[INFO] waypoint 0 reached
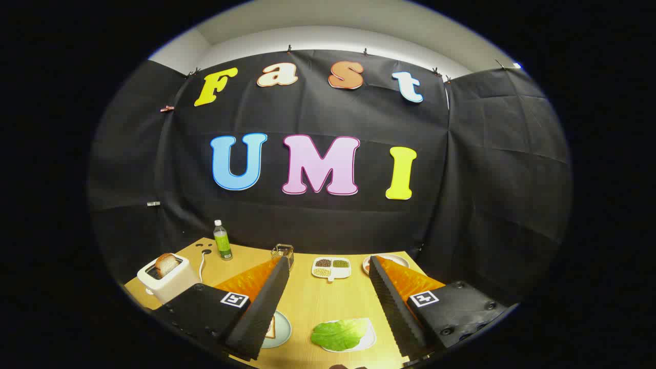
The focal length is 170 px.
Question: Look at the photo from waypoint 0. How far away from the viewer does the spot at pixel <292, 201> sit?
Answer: 80 centimeters

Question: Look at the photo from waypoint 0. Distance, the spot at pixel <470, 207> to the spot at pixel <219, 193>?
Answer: 143 centimeters

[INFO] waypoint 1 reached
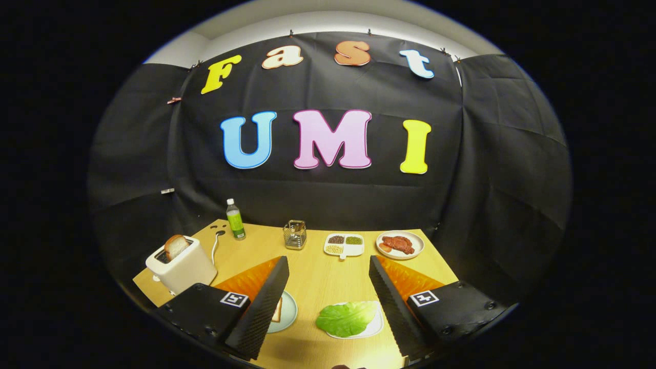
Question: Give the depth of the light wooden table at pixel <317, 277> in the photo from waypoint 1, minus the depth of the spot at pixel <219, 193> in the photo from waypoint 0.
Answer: -30 centimeters

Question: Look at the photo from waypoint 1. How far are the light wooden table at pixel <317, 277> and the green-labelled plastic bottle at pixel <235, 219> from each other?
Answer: 46 centimeters

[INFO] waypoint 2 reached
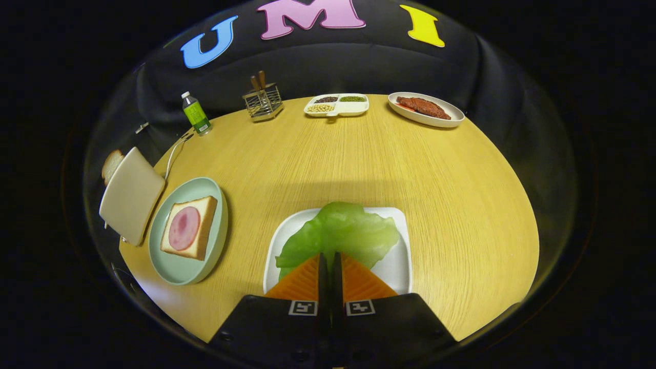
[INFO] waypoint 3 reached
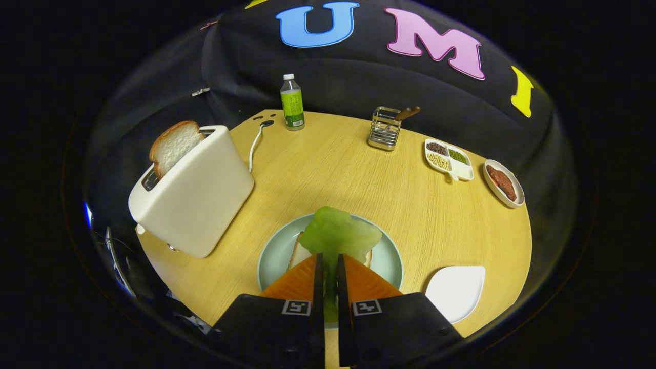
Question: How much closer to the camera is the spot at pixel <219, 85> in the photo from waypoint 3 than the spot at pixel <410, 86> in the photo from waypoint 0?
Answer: 21 centimeters

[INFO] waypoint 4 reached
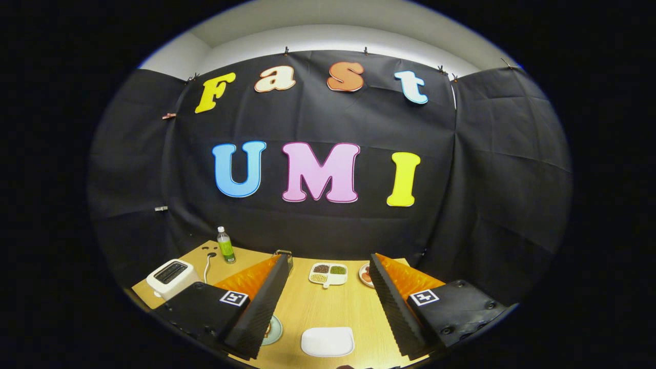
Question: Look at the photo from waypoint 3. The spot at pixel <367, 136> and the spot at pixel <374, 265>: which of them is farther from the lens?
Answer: the spot at pixel <367, 136>

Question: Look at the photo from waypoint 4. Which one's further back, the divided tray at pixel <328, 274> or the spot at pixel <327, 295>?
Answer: the divided tray at pixel <328, 274>

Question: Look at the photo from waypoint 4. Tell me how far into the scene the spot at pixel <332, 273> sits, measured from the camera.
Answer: 63 centimeters

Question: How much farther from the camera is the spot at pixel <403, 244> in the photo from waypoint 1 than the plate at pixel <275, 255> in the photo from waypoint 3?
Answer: 36 centimeters

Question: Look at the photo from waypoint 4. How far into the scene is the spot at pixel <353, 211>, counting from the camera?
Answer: 82 centimeters

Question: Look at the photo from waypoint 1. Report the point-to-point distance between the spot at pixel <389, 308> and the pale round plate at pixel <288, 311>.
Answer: 38 centimeters

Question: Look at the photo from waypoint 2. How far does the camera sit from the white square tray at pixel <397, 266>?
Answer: 14 centimeters

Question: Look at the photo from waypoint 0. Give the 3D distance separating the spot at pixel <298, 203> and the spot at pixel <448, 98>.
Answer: 132 centimeters

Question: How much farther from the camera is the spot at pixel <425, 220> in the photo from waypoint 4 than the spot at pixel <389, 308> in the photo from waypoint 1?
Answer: 78 centimeters

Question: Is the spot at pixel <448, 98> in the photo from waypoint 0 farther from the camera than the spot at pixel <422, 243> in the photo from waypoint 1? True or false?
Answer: true

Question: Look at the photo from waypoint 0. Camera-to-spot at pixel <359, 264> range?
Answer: 67 centimeters

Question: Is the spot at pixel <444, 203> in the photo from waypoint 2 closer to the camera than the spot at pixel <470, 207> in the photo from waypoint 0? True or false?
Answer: true

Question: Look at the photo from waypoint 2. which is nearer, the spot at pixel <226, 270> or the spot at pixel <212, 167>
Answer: the spot at pixel <226, 270>

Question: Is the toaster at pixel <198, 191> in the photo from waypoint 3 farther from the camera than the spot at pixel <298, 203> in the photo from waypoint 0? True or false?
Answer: false

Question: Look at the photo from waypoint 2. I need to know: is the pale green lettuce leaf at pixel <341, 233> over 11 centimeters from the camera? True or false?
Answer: true

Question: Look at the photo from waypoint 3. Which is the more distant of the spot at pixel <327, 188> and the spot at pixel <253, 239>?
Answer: the spot at pixel <327, 188>

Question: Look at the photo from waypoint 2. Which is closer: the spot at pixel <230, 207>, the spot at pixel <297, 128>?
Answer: the spot at pixel <230, 207>

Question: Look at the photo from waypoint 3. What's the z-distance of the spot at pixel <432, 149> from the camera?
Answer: 42 centimeters

